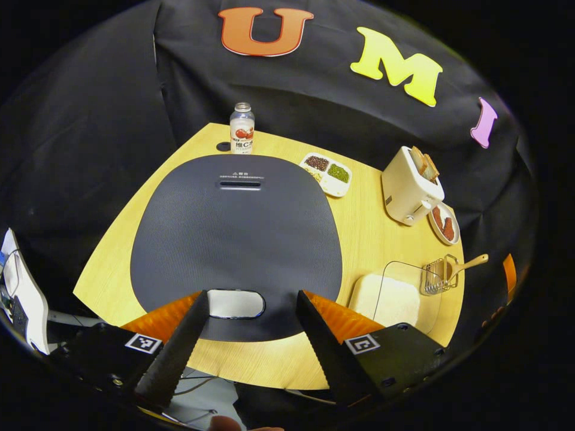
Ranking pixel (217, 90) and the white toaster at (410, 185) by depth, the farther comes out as pixel (217, 90).
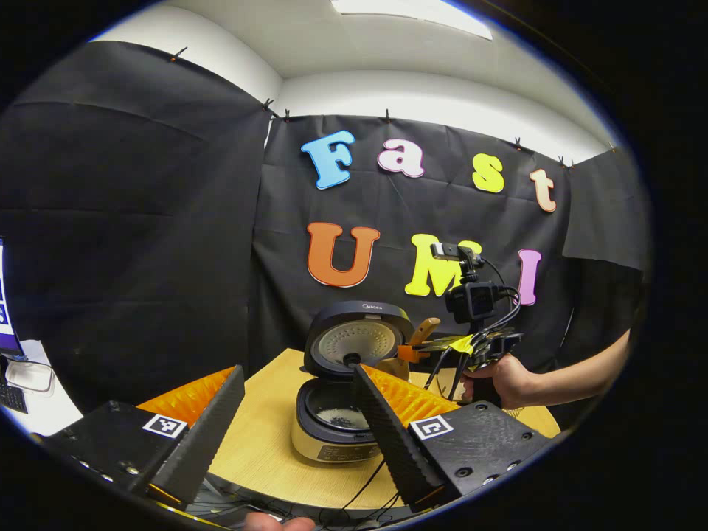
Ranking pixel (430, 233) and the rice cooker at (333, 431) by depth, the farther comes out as pixel (430, 233).
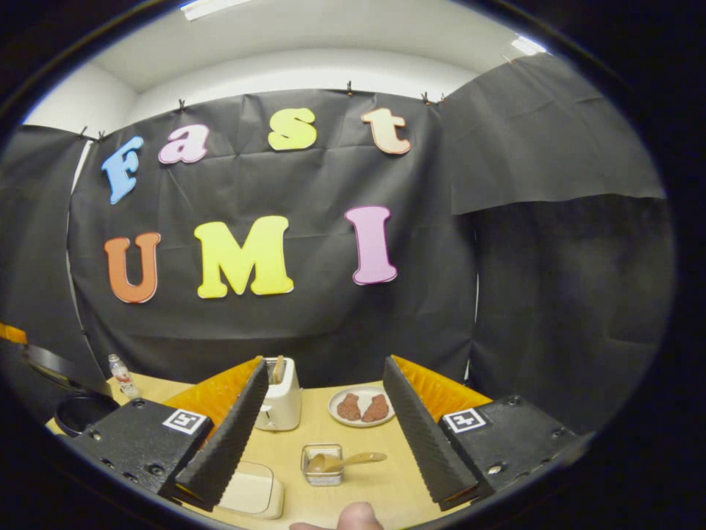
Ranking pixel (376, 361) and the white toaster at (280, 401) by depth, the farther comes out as pixel (376, 361).
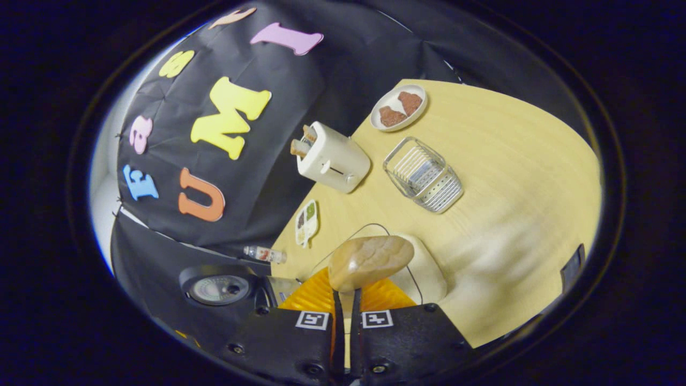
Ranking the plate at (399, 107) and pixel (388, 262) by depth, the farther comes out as the plate at (399, 107).
